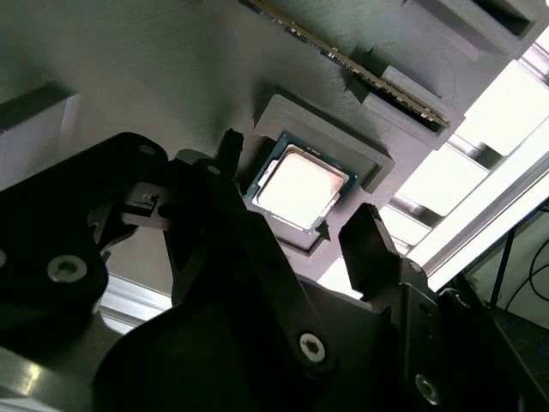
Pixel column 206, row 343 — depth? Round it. 6 centimetres
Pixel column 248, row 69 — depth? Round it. 13 centimetres
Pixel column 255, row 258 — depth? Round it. 8 centimetres
